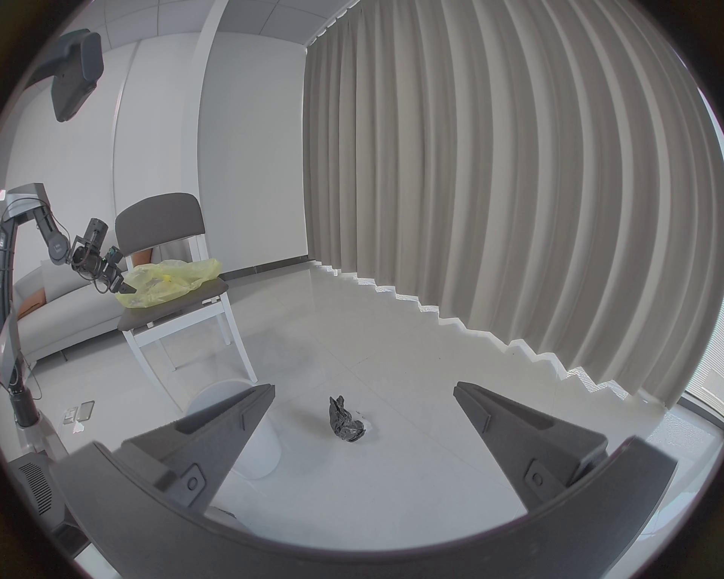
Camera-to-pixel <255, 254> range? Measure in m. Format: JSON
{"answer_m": 2.00}
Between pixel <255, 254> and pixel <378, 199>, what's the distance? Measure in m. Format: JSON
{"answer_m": 1.49}
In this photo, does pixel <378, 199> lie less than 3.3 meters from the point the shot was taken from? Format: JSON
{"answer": true}
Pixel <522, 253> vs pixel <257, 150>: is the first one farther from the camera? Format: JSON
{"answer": false}
